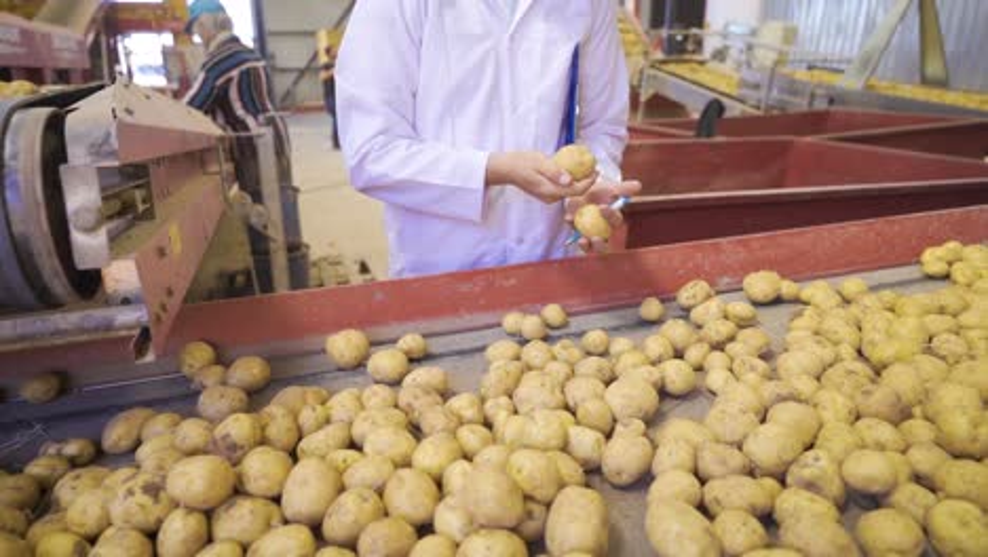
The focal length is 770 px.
Q: The potato on conveyor at (245, 520) is how far from the camera?
A: 726 millimeters
Q: How far into the scene is point (309, 442), counting from the camera?
A: 781 millimeters
Q: Please report the distance between the lens and point (330, 372).
A: 866 millimeters
Q: What's the z-distance of point (611, 117) from the camera?
A: 1039 millimeters
Q: Estimate the distance that separates point (330, 372) and the potato on conveyor at (245, 520).
A: 193 millimeters
Q: depth of point (283, 433)
A: 784 millimeters
